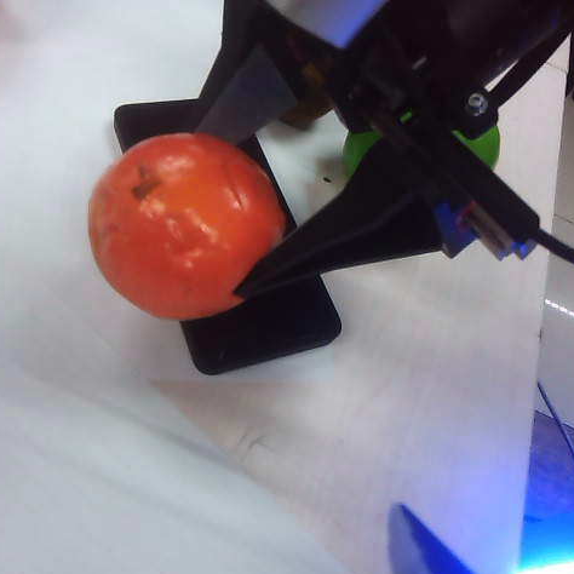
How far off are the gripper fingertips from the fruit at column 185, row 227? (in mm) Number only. 115
